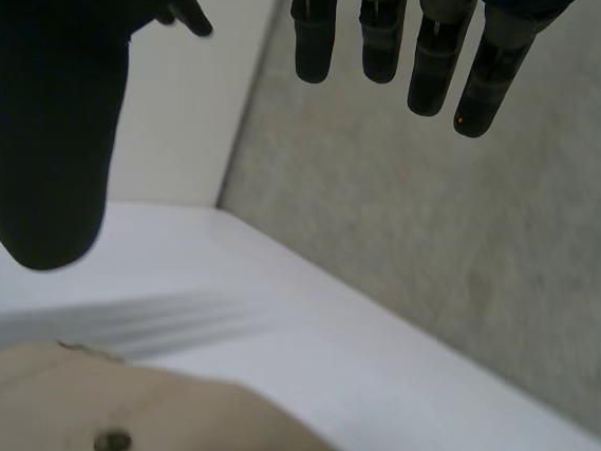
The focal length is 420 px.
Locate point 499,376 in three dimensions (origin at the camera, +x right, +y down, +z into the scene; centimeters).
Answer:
(29.2, 22.2, 60.6)

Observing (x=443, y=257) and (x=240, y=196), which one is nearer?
(x=443, y=257)

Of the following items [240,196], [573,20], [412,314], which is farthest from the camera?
[240,196]

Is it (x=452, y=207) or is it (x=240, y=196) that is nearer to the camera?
(x=452, y=207)

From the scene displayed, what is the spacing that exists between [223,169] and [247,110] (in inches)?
5.86

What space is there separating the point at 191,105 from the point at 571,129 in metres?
0.719

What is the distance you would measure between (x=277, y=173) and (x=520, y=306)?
492 mm

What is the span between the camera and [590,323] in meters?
0.537

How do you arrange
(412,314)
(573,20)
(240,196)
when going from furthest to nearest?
(240,196)
(412,314)
(573,20)

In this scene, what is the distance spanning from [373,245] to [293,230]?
0.178 metres

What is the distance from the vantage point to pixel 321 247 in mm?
788

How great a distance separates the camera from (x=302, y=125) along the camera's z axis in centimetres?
79.6

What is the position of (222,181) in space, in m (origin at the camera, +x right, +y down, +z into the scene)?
(-0.178, -0.101, 0.952)

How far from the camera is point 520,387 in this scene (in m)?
0.588

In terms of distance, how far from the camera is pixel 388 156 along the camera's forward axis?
0.695m

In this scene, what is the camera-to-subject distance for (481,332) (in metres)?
0.619

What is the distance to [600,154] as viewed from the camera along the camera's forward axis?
521mm

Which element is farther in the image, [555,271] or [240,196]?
[240,196]

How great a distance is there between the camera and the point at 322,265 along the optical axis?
78.7 cm

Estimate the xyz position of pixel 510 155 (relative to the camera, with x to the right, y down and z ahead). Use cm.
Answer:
(29.5, -9.8, 58.3)

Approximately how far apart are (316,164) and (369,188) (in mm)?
120

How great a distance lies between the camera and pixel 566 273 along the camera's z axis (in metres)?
0.551

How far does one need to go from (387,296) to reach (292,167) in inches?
12.06
